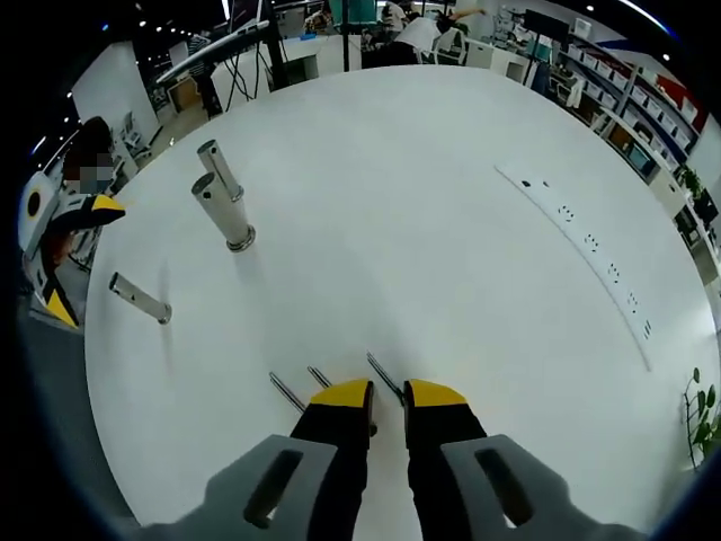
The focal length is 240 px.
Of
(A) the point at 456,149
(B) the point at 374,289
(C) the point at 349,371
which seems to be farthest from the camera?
(A) the point at 456,149

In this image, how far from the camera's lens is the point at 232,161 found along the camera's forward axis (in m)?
0.227

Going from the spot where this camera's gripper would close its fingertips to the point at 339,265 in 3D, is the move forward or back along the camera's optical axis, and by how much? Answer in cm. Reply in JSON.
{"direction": "forward", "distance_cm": 3.3}

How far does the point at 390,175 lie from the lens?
0.202 m

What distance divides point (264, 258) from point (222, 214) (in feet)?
0.150

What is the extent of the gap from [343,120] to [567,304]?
31.9 centimetres

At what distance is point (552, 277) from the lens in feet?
0.504

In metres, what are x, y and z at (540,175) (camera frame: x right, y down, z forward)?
(0.197, -0.120, 0.217)

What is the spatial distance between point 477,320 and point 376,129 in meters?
0.237

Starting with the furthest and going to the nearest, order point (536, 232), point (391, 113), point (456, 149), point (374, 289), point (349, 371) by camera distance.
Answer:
1. point (391, 113)
2. point (456, 149)
3. point (536, 232)
4. point (374, 289)
5. point (349, 371)

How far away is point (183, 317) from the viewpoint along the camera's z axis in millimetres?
139

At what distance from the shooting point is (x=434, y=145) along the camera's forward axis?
0.750ft

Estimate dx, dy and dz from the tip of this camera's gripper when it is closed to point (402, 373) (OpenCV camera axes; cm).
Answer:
(1.1, -0.7, 0.1)

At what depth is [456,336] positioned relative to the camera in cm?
13.6

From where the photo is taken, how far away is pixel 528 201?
0.632 feet

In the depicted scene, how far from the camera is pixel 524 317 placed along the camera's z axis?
0.458ft

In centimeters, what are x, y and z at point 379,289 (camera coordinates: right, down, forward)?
(0.2, 0.8, 15.0)

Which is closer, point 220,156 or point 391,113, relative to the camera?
point 220,156

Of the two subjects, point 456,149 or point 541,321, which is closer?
point 541,321

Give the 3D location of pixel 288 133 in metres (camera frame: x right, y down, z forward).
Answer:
(-0.109, -0.180, 0.249)

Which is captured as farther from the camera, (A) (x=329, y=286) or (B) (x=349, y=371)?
(A) (x=329, y=286)

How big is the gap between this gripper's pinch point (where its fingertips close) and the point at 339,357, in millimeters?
29

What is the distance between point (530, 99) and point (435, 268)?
62.9cm

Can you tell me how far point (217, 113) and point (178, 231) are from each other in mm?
3411

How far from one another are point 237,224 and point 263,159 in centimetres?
11.8

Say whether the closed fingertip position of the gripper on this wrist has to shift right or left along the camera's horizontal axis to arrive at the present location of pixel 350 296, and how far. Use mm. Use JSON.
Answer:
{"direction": "left", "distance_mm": 19}

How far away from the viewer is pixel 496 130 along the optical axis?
26.3 cm
